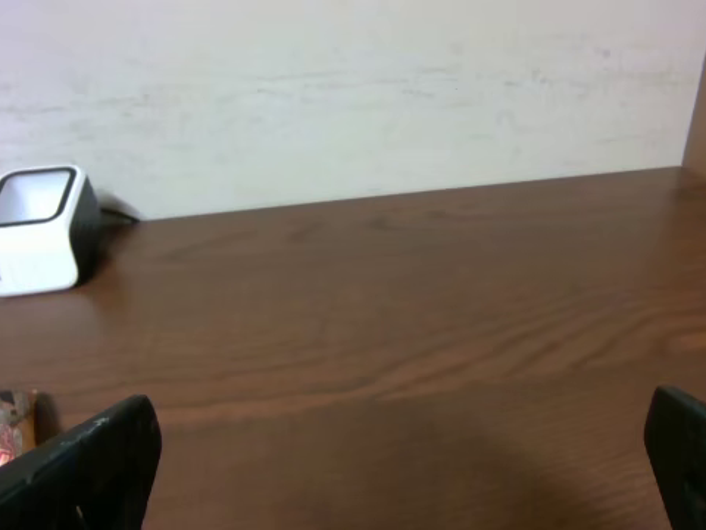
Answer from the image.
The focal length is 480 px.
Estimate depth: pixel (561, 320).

The camera is 37.7 centimeters from pixel (561, 320).

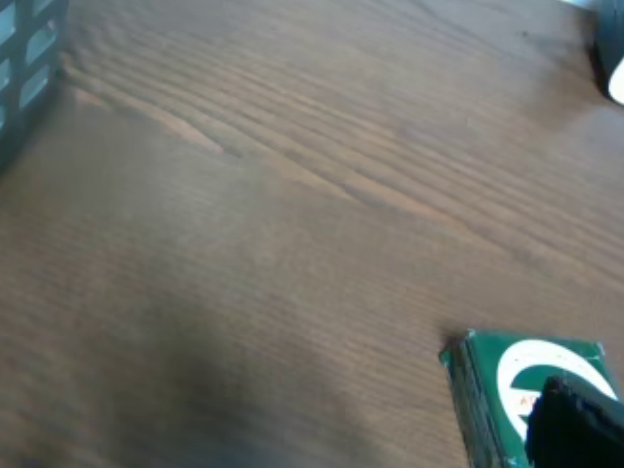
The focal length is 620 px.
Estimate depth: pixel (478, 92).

The camera is 43.7 centimeters from pixel (478, 92).

